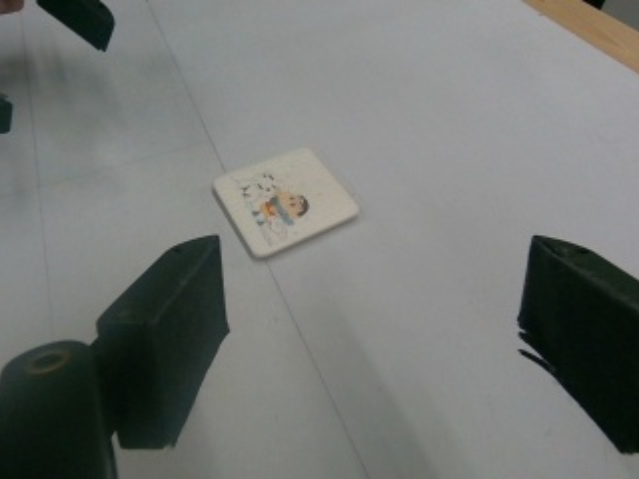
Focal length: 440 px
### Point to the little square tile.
(286, 200)

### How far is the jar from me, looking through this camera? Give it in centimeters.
No jar in view

